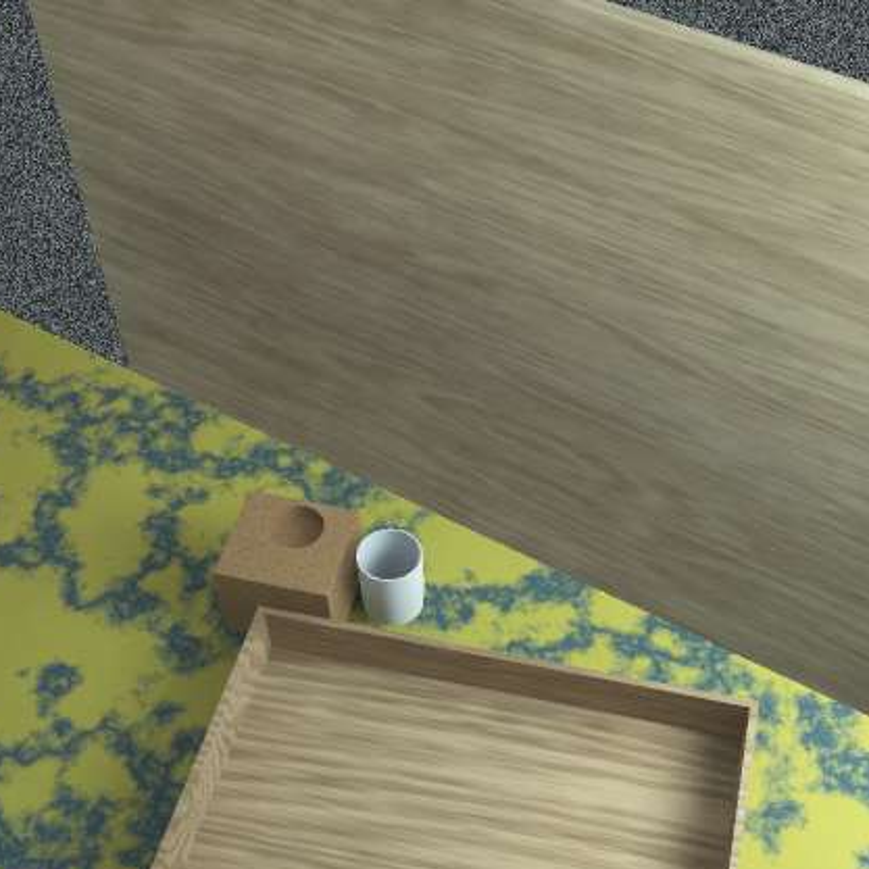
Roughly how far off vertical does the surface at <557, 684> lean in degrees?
0 deg.
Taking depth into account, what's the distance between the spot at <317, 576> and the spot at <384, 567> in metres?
0.09 m.
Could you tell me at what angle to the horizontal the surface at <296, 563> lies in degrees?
0 deg.
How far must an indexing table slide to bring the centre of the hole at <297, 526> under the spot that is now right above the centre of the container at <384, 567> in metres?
0.08 m.
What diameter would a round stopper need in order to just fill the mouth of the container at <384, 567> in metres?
0.05 m.
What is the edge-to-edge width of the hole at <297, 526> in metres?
0.04 m.
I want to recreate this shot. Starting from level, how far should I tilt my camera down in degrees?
48 deg.
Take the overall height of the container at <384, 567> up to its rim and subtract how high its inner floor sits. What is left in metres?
0.06 m.
